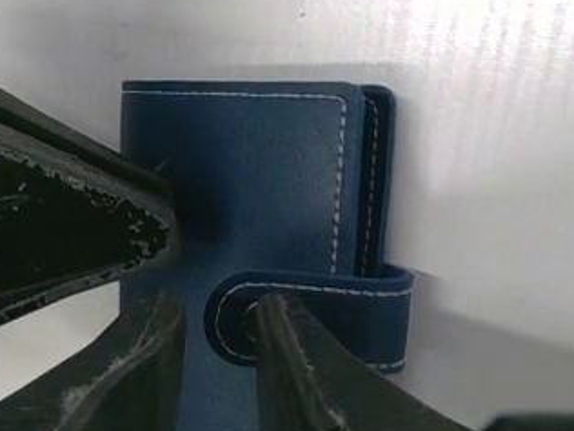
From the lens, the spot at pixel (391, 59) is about 16.5 centimeters away.
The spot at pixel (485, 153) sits 15.7 centimeters from the camera.
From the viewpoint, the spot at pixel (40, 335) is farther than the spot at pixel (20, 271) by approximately 8.5 centimeters.
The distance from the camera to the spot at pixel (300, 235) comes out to 16.2 centimeters.
